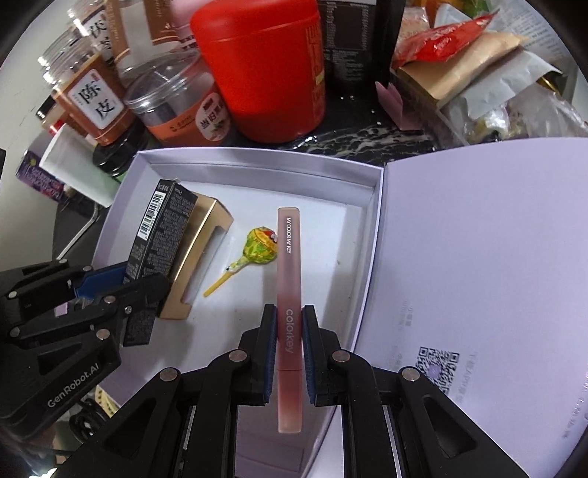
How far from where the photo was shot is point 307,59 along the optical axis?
136 millimetres

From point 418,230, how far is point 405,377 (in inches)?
2.67

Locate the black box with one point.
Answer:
(157,235)

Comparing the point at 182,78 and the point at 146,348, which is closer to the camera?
the point at 182,78

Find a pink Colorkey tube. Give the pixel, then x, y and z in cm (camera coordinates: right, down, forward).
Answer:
(289, 280), at (-0.2, 2.2, 11.9)

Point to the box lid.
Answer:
(498, 258)

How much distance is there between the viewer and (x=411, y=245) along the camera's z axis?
100 mm

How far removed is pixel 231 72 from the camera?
0.449 ft

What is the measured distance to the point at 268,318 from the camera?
0.099m

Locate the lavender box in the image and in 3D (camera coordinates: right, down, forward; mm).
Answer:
(257, 163), at (-27, -57, 163)

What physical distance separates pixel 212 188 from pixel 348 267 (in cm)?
14.5

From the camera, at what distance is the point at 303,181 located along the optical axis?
172mm

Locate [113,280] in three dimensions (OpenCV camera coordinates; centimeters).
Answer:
(-12.0, 2.6, 11.5)

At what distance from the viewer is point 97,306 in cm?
8.0

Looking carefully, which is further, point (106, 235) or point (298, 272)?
point (106, 235)

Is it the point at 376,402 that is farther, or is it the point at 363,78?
the point at 363,78

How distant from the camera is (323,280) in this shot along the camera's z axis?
0.170 m

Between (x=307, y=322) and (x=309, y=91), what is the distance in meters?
0.178

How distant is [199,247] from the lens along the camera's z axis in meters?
0.159

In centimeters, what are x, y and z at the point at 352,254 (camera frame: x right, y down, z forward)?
(4.5, 1.2, 17.2)

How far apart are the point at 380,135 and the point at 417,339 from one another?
0.203 m
